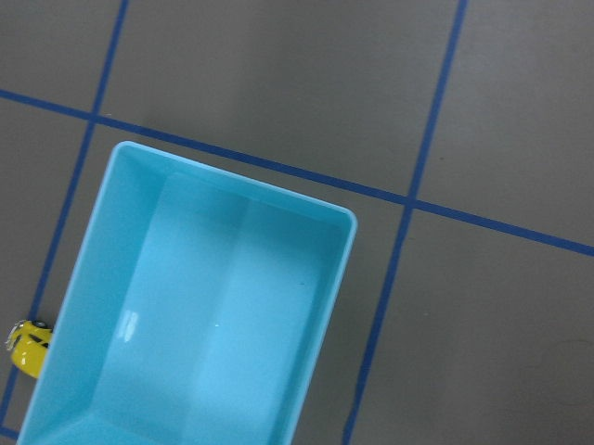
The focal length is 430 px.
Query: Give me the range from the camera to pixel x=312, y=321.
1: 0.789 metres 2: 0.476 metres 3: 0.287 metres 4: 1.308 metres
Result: 2
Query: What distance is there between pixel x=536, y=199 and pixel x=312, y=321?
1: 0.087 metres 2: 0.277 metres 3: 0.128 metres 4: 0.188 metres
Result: 2
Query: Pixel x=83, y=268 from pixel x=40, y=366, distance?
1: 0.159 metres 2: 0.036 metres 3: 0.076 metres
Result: 1
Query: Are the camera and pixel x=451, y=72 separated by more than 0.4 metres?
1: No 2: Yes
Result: 2
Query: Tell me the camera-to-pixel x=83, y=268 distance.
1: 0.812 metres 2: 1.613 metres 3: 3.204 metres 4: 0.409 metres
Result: 4
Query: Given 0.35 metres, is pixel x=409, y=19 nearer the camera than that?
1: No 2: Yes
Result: 1
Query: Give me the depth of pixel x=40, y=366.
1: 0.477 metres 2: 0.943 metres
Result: 1
